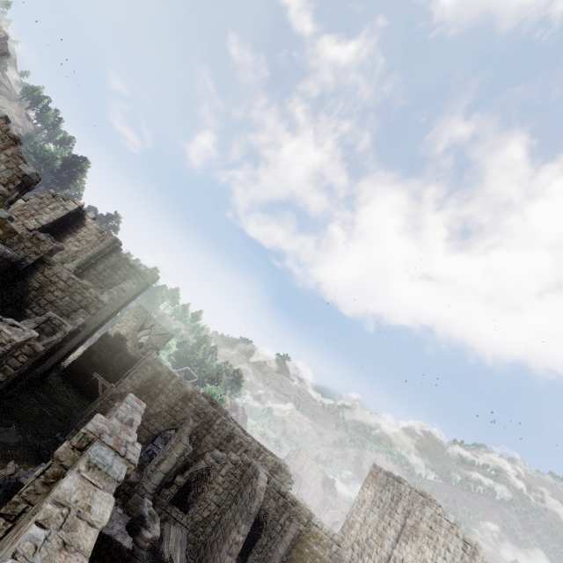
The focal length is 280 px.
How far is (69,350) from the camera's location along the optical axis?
2483 cm

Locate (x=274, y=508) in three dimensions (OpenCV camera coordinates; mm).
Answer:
(-468, 16118, 19953)

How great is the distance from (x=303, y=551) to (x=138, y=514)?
13.6m

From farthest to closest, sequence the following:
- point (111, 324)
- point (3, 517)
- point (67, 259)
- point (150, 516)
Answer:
point (111, 324)
point (67, 259)
point (150, 516)
point (3, 517)

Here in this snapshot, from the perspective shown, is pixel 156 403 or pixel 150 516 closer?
pixel 150 516

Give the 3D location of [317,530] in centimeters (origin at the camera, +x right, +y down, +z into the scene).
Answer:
(262, 1837, 2073)

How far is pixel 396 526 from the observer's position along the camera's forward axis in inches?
779

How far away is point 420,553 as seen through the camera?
1759 centimetres

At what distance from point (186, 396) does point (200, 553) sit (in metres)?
9.57

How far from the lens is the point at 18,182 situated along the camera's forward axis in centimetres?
1791

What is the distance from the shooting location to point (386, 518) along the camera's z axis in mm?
20672

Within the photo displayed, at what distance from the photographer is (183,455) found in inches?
719

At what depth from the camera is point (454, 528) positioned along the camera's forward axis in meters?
17.3

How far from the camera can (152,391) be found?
2173cm

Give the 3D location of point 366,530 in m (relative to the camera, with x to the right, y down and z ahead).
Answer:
(6.39, 18.72, 21.20)

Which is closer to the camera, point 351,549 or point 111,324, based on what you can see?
point 351,549

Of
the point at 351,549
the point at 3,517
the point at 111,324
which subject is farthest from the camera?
the point at 111,324

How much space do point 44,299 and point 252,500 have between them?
1794 cm

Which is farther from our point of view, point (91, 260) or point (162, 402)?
point (91, 260)

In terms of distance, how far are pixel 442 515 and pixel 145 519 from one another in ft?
59.1

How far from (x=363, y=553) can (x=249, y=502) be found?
1023 cm

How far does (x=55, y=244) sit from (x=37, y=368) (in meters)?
7.69

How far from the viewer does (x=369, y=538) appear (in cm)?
2053
